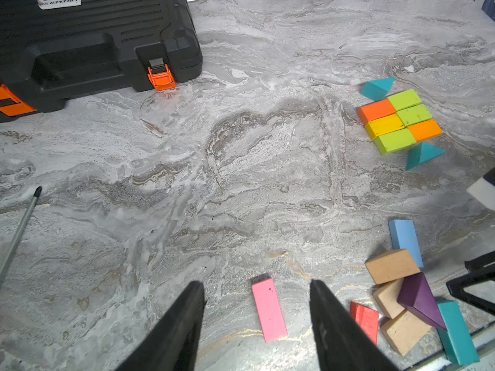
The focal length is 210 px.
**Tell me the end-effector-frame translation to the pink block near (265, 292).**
Right by 1 centimetre, then down by 16 centimetres, then forward by 11 centimetres.

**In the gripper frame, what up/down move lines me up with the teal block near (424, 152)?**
The up/down move of the end effector in its own frame that lines it up with the teal block near (424, 152) is 3 centimetres down.

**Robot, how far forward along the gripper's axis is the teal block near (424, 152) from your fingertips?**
Approximately 25 centimetres.

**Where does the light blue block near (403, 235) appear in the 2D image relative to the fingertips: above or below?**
The light blue block near (403, 235) appears above the fingertips in the 2D image.

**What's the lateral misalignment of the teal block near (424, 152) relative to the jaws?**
Right by 26 centimetres.

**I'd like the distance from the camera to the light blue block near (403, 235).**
Approximately 30 centimetres.

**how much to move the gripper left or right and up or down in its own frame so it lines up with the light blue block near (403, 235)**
In the gripper's frame, pointing the fingers straight at the light blue block near (403, 235) calls for a shift of 21 centimetres right and 12 centimetres down.

